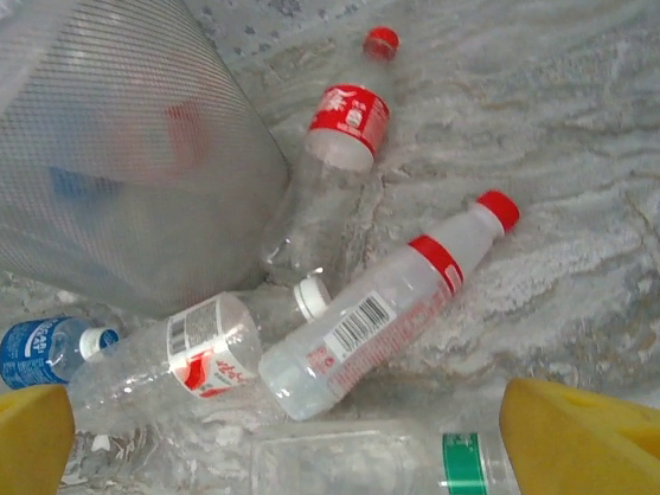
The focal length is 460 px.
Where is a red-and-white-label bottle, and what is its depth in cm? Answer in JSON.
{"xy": [180, 360], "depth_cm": 33.2}
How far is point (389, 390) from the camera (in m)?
0.32
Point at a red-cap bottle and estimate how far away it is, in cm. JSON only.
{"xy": [346, 135], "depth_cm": 37.0}
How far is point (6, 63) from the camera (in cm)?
19.4
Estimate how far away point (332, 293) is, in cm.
37.0
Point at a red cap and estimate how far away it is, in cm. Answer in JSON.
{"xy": [499, 210], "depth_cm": 31.1}
